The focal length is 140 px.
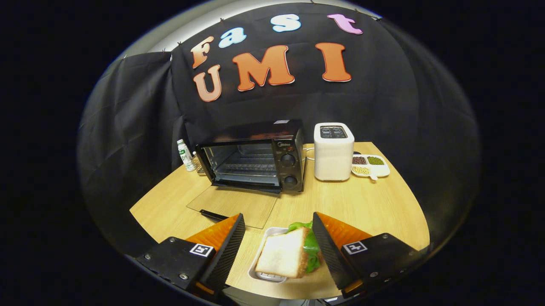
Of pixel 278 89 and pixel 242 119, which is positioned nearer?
pixel 278 89

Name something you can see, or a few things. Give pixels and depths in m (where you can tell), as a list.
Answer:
- small divided dish [370,165]: 0.394 m
- wooden table [366,208]: 0.270 m
- white toaster [334,151]: 0.351 m
- black oven [255,155]: 0.554 m
- shallow white tray [268,276]
- sandwich [286,253]

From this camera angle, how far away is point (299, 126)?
39.5 cm

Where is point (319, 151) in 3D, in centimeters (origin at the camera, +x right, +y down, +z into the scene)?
(11.6, -2.2, 36.6)

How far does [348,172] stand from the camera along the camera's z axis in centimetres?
37.1

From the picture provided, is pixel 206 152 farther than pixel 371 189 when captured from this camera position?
Yes

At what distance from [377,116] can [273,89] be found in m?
0.577

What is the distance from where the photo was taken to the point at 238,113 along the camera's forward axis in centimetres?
79.0

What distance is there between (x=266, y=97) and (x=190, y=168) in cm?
58.7

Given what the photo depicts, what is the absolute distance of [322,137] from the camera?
37.4 cm

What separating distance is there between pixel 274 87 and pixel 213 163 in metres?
0.538

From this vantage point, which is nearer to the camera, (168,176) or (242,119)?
(168,176)

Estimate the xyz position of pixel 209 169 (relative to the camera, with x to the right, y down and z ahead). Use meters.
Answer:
(-0.230, 0.044, 0.435)

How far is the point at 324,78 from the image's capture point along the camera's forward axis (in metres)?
0.553

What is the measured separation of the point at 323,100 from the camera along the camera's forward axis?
2.034 feet

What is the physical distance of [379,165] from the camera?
0.383 meters

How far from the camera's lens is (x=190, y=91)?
2.537 ft

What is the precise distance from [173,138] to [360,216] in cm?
125.1
